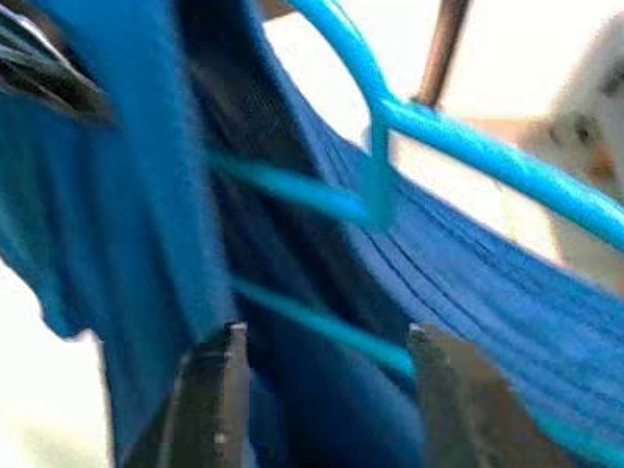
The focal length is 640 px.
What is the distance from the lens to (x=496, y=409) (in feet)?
0.28

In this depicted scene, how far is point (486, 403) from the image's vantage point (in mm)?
85

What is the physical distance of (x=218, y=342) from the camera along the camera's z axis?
0.10m

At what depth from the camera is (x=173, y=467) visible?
75 millimetres
